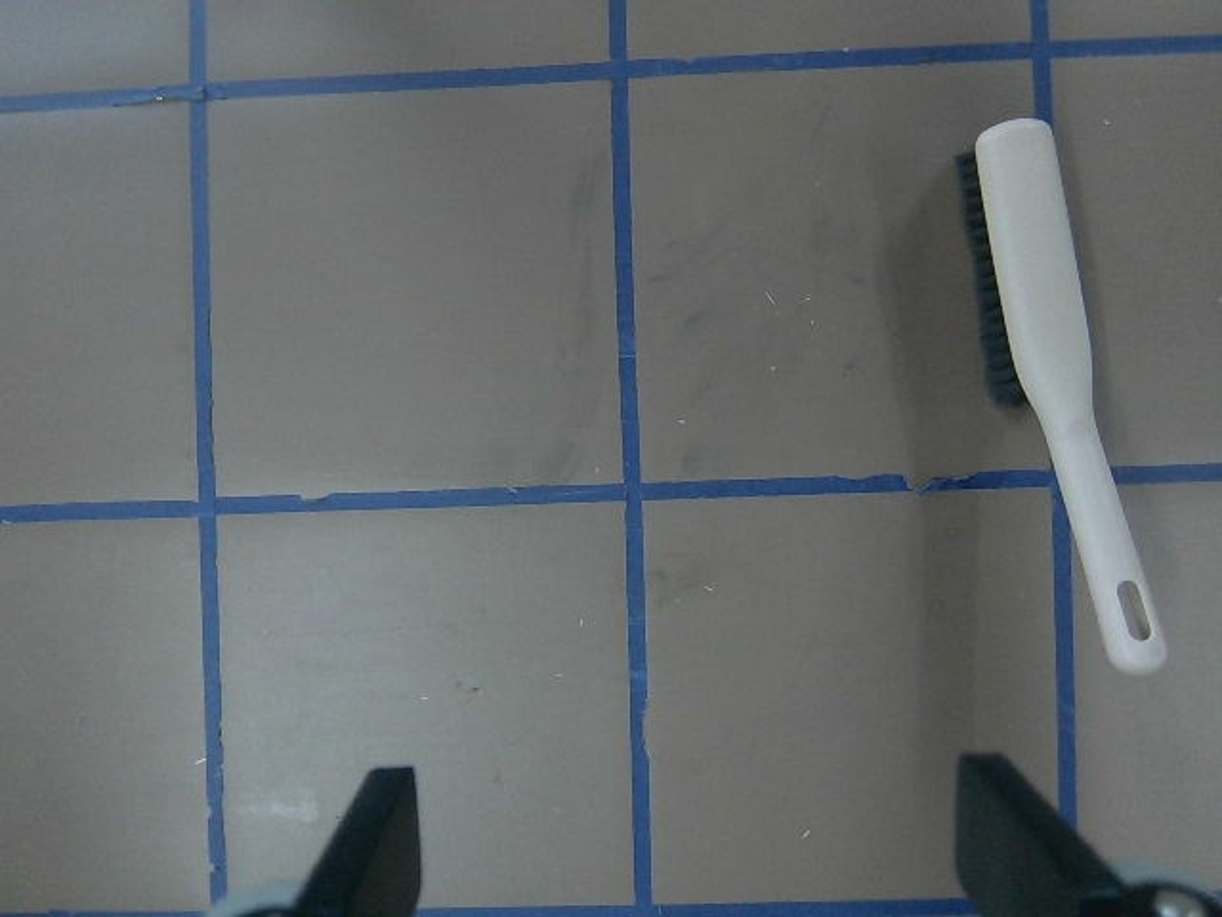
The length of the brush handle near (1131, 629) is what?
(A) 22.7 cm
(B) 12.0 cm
B

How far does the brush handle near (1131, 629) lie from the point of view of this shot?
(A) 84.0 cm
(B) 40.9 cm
B

